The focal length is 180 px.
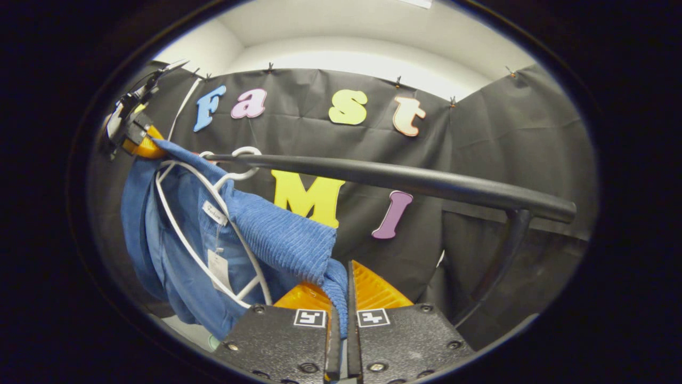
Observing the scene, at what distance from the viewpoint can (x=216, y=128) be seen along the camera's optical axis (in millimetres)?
701

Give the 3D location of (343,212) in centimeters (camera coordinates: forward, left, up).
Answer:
(81.2, -0.9, -8.4)

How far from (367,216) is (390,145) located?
1.364ft

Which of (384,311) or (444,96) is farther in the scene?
(444,96)

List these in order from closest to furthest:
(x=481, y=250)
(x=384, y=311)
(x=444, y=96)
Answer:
(x=384, y=311) → (x=481, y=250) → (x=444, y=96)

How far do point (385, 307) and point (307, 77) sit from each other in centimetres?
111.9

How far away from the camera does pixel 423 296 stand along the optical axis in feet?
2.50

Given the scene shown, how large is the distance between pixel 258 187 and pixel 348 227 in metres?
0.50

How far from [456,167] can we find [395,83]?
27.07 inches

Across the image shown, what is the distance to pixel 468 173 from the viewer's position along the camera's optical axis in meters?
0.64

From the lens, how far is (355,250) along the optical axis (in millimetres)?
821

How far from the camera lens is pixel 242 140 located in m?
0.74

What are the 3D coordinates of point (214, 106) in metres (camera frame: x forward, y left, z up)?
(0.673, 0.780, 0.624)

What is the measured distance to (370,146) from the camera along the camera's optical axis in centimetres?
79.8

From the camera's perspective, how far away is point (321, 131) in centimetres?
77.8

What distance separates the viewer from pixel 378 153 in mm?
797

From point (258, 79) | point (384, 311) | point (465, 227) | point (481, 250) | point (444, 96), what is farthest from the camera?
point (444, 96)

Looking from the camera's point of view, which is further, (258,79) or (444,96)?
(444,96)

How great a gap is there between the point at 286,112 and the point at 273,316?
94.0 centimetres

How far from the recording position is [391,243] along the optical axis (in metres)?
0.82

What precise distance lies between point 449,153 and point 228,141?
124.7cm

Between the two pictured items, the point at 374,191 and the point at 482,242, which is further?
the point at 374,191

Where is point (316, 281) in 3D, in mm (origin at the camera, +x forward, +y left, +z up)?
(93, 16, -61)
